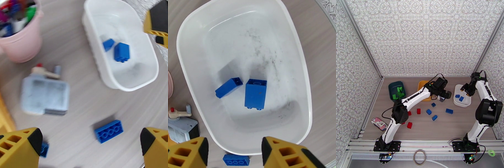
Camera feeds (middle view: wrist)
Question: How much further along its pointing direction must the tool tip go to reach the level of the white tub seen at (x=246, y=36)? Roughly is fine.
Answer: 14 centimeters

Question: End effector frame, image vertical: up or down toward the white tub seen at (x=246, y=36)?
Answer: up

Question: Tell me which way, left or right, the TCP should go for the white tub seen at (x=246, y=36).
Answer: right

